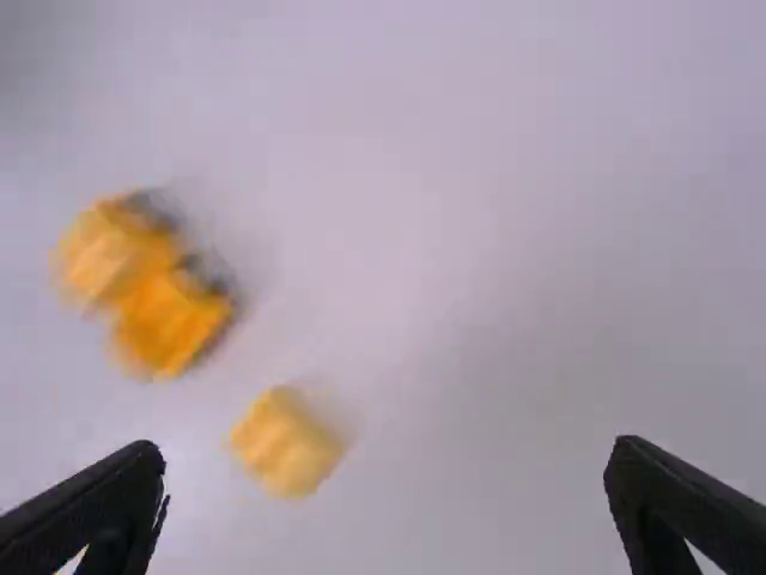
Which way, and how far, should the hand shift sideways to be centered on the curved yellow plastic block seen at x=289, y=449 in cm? 5 cm to the left
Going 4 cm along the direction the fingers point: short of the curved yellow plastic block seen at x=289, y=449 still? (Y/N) Y
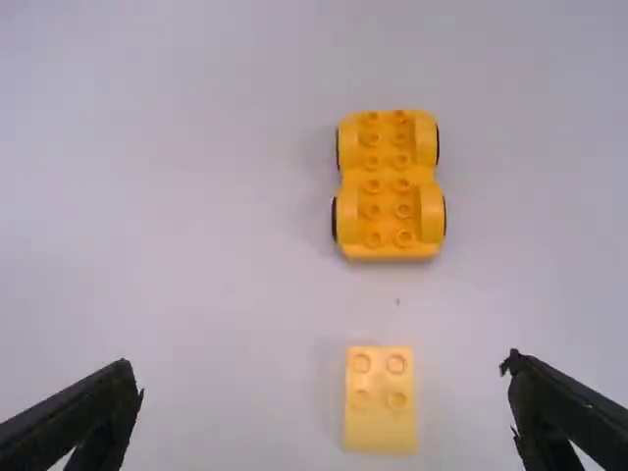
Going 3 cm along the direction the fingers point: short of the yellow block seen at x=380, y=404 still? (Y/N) Y
